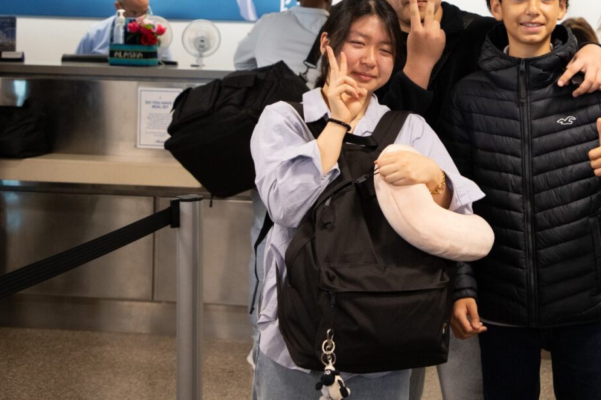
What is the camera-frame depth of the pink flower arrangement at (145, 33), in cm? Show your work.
Opposite edges: (124, 29), (165, 33)
Actual size across the view ≈ 22.4 cm
Apparent size = sqrt((165 - 124)^2 + (33 - 29)^2) = 41 px
Focal length ≈ 810 px
Distance from the camera = focal length * actual size / apparent size = 810 * 22.4 / 41 = 442.5 cm
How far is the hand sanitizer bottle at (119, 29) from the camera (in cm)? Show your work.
Opposite edges: (119, 9), (117, 44)
Actual size across the view ≈ 20.7 cm
Apparent size = sqrt((119 - 117)^2 + (44 - 9)^2) = 35 px
Distance from the camera = focal length * actual size / apparent size = 810 * 20.7 / 35 = 479.1 cm
